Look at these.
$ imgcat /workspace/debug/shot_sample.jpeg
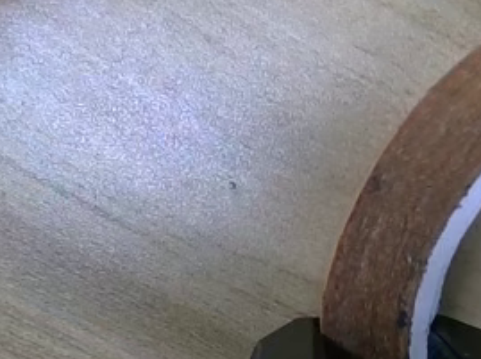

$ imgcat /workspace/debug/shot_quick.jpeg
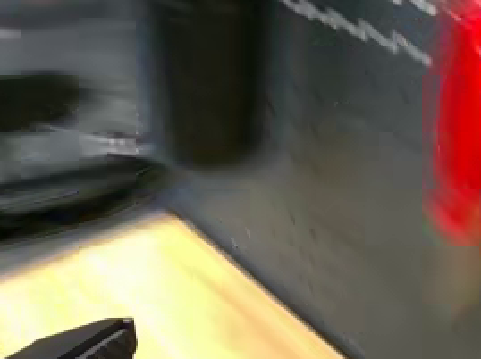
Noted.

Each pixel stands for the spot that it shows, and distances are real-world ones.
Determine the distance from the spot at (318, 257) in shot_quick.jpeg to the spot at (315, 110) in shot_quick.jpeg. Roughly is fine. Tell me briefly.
Around 11 cm, point to point.
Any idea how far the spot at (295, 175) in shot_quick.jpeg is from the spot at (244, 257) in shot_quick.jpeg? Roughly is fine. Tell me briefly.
About 13 cm apart.
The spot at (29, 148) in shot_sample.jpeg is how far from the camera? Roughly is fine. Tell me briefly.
Depth: 11 cm.
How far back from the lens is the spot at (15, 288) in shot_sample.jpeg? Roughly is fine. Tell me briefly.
Roughly 11 cm.
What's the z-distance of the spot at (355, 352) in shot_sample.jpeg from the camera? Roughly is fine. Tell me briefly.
About 9 cm.
